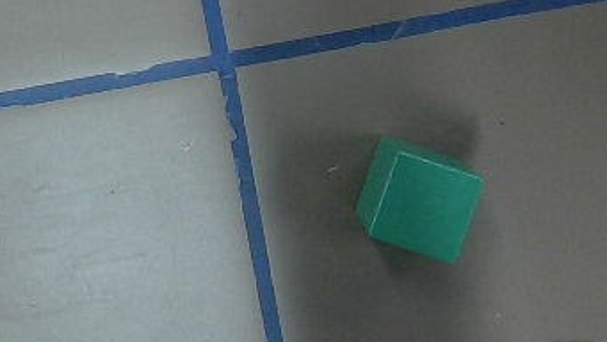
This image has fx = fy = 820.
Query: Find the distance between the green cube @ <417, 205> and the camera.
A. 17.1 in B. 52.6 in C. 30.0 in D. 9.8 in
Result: A
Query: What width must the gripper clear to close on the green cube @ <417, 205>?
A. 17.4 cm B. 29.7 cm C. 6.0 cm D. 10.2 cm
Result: C
